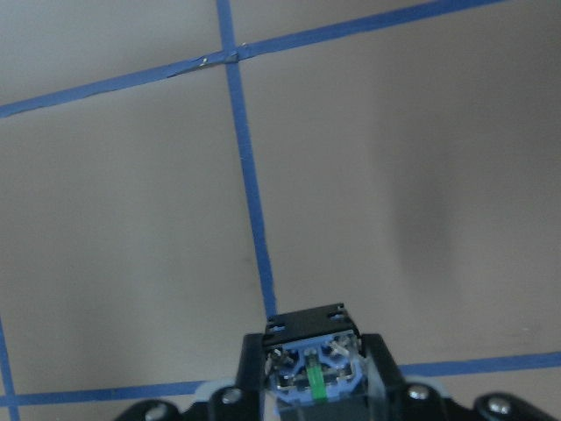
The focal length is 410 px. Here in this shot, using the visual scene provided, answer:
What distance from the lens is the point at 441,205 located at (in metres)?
0.27

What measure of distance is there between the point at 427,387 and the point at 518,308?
18.6 centimetres

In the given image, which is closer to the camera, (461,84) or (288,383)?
(288,383)

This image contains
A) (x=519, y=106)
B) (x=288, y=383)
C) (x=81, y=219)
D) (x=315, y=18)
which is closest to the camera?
(x=288, y=383)

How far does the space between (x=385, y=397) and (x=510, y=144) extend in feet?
0.66

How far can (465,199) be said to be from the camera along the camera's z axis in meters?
0.26

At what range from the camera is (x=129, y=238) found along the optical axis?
310 millimetres

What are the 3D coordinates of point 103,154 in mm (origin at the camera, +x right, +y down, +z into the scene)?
(-135, -44, 310)

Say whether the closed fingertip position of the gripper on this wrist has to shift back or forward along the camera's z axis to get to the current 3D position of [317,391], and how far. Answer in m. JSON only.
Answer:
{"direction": "back", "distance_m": 0.018}

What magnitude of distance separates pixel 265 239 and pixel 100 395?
18.7 centimetres

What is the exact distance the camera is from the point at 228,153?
0.954 feet

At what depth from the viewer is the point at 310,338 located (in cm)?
14.4

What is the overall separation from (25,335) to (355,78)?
1.078 feet

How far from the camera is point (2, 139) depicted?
326 mm

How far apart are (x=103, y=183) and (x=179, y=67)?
105 mm

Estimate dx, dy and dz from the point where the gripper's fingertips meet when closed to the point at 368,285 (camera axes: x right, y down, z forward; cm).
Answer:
(4.7, -0.8, 11.8)

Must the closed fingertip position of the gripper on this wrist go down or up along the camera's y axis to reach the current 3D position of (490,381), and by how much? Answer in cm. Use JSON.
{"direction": "down", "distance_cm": 5.4}

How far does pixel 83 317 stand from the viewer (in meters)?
0.32

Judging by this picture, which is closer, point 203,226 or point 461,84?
point 461,84

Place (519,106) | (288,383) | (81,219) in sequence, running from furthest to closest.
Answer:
1. (81,219)
2. (519,106)
3. (288,383)

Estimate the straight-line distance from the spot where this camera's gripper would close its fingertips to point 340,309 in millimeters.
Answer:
22

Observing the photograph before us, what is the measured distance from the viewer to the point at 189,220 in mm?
300

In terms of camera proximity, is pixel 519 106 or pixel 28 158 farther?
pixel 28 158

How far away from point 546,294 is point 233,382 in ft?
0.74

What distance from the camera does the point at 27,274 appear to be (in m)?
0.33

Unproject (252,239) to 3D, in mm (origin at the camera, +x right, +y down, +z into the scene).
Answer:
(-21, 20, 292)

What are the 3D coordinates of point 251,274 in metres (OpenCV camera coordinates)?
(-0.022, 0.045, 0.293)
